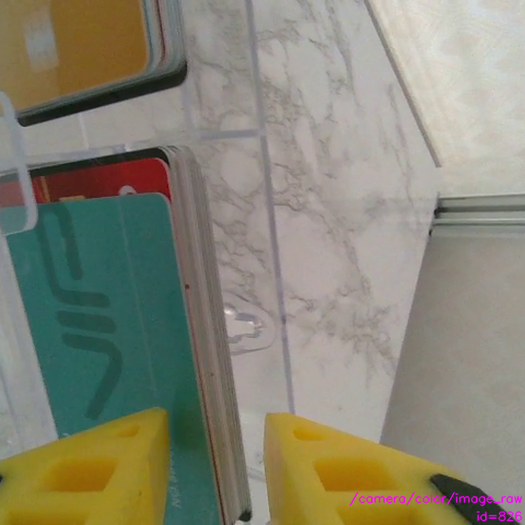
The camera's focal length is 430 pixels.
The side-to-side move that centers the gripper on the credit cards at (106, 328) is 0.023 meters left.
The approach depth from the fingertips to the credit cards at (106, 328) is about 0.005 meters.
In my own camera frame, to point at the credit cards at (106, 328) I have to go up.
